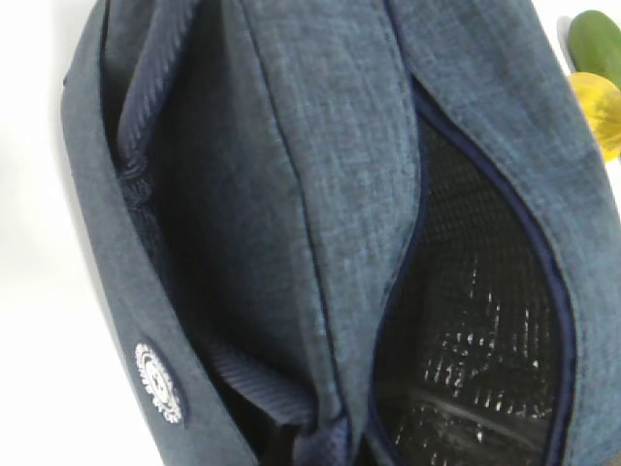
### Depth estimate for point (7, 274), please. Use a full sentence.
The camera sees point (7, 274) at a depth of 23.5cm.

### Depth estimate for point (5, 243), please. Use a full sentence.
The camera sees point (5, 243) at a depth of 23.6cm.

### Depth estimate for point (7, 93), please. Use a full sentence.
The camera sees point (7, 93) at a depth of 24.1cm.

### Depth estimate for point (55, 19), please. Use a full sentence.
The camera sees point (55, 19) at a depth of 25.0cm.

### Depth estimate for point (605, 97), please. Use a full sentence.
The camera sees point (605, 97) at a depth of 28.6cm.

